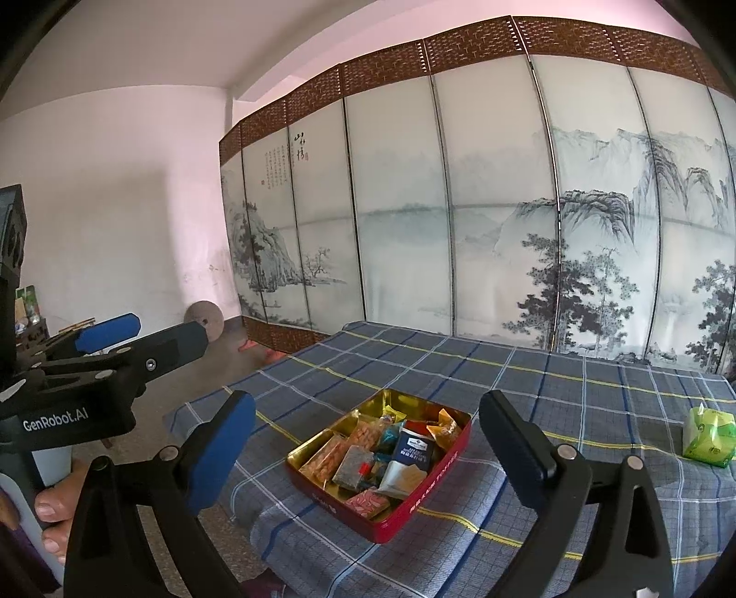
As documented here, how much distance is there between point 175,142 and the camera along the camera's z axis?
2.246m

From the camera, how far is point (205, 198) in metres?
2.694

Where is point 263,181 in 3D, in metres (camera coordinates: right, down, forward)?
(-0.726, -0.929, 1.759)

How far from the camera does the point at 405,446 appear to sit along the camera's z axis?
1.187 feet

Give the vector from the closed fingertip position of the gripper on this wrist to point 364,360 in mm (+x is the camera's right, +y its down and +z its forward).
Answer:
(-6, 87, 597)

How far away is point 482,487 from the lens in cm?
30.4

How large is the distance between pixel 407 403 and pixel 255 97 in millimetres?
3840

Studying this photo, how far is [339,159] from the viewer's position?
1372 millimetres

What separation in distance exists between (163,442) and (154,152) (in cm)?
291.2

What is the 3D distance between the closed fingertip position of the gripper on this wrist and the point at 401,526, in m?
0.260

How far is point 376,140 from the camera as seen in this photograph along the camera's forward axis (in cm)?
122.5

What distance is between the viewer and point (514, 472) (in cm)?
8.0

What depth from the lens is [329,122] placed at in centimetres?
133.0

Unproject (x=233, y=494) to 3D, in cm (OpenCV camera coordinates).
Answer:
(-19.1, 26.1, 31.3)

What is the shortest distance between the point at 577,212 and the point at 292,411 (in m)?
1.149

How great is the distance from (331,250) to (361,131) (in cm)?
69.3

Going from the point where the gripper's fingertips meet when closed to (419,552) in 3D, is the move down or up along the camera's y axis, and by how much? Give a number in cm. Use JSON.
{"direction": "down", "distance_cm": 22.9}

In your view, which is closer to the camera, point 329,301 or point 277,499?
point 277,499

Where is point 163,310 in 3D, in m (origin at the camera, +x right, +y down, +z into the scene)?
(-2.178, -0.031, 2.476)

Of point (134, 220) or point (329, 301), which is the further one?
point (134, 220)

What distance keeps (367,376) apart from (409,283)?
2.681 ft

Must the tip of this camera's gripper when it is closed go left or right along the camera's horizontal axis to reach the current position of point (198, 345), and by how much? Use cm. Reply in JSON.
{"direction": "left", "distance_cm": 8.3}

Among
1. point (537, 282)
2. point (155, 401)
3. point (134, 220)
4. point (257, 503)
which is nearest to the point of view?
point (257, 503)

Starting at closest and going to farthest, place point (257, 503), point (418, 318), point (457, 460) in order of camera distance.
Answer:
point (257, 503) < point (457, 460) < point (418, 318)

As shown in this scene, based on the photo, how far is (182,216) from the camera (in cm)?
252.1

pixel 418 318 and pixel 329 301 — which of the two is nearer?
pixel 418 318

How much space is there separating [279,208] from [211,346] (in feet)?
5.575
